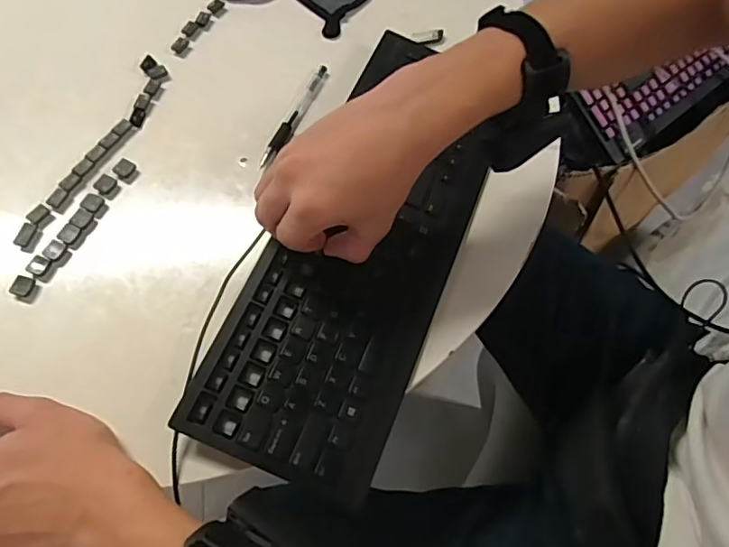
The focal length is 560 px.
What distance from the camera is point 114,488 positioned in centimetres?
34.2

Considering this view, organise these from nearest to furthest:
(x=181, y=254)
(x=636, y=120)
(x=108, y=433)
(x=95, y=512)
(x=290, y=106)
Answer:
(x=95, y=512)
(x=108, y=433)
(x=181, y=254)
(x=290, y=106)
(x=636, y=120)

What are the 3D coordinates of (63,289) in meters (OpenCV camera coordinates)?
(-0.238, 0.012, 0.443)

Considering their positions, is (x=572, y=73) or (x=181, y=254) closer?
(x=572, y=73)

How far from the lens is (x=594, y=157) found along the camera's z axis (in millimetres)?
836

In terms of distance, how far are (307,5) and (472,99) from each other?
0.312 metres

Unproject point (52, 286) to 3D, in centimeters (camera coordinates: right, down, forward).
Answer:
(-24.7, 1.0, 44.3)

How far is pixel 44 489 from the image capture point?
34.8 centimetres

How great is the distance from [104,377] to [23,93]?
0.987 feet

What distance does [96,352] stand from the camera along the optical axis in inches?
16.83

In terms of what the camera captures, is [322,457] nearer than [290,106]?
Yes

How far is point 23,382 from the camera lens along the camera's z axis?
41.1 centimetres

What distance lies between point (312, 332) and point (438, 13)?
410 millimetres

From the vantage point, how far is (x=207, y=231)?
47.5 cm

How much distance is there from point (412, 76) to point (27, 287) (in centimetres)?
33.6

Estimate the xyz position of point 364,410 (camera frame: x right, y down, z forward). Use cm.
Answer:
(0.0, 9.9, 40.6)

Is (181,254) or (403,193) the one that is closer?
(403,193)

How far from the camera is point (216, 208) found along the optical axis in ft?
1.602

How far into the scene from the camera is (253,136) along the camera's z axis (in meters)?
0.521

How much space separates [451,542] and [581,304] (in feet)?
1.008

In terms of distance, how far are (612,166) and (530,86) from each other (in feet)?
1.659

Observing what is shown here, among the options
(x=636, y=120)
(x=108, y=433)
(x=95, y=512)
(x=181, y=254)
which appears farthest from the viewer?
(x=636, y=120)

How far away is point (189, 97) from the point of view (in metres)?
0.530
